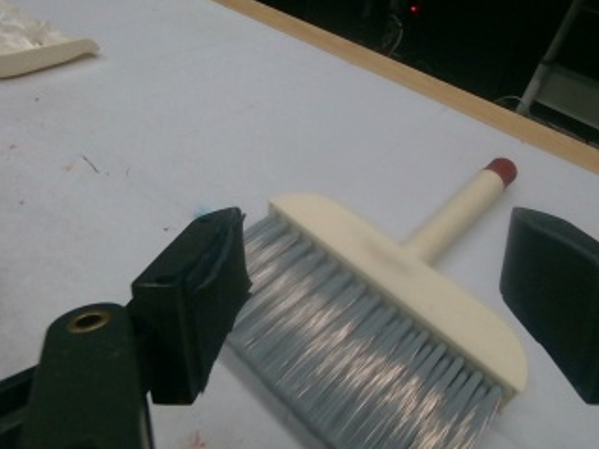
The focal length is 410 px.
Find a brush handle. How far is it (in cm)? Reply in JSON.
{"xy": [477, 195], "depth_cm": 28.2}
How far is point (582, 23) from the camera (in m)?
1.303
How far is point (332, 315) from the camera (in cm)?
20.6
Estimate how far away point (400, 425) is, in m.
0.173
